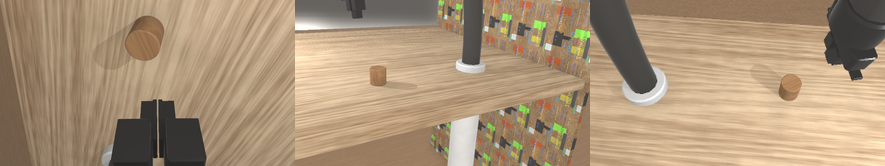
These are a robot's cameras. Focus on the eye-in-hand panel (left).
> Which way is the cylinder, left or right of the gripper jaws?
left
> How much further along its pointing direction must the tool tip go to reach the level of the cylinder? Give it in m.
0.121 m
